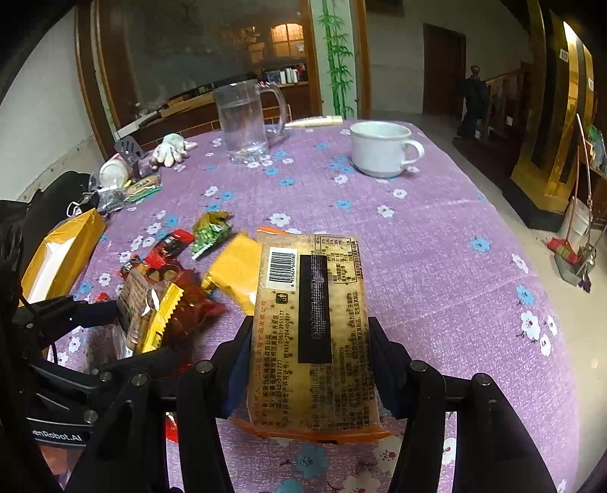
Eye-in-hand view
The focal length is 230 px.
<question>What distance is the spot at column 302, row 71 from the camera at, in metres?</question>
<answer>0.827 m</answer>
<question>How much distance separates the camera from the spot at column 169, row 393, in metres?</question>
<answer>0.062 m</answer>
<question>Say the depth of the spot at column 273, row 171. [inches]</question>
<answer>13.3 in</answer>
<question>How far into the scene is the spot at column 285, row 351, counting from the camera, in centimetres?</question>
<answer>9.5 cm</answer>
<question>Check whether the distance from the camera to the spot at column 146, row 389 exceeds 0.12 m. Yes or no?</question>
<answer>no</answer>
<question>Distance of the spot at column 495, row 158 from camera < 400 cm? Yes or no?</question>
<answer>yes</answer>
